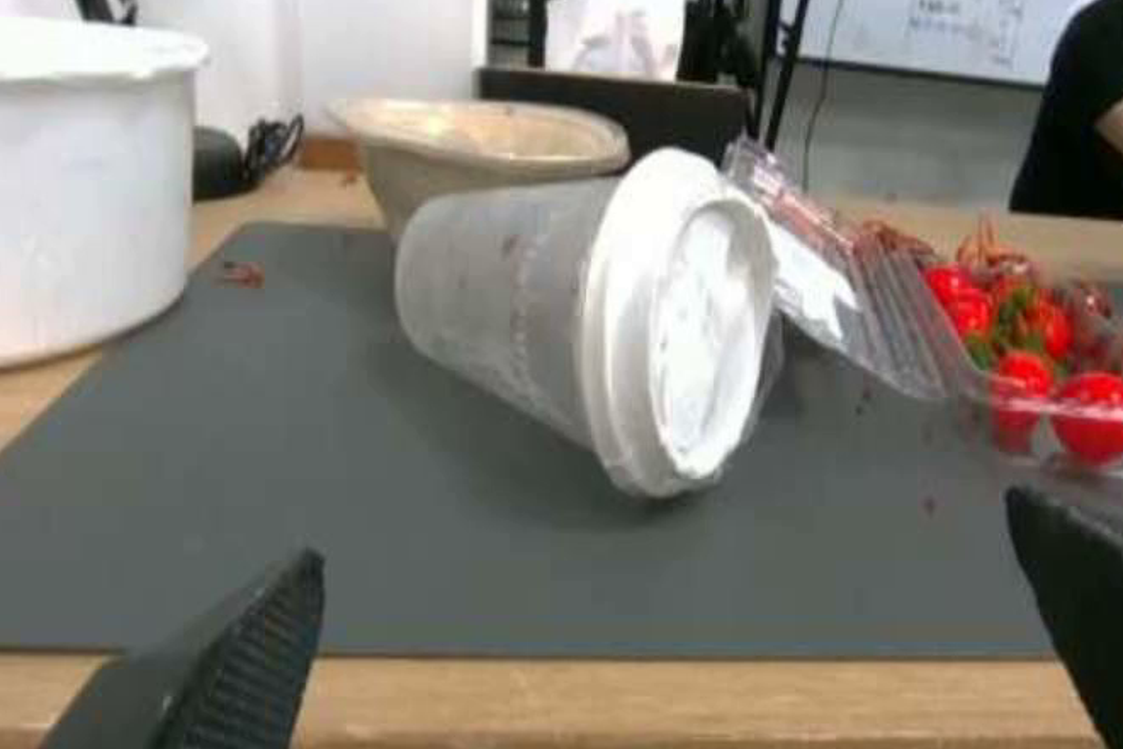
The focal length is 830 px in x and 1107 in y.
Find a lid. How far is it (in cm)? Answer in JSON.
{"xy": [678, 272], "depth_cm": 26.0}
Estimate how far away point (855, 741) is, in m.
0.219
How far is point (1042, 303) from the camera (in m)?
0.417
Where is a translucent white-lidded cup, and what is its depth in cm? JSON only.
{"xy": [605, 306], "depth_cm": 24.7}
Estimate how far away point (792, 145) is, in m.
2.825
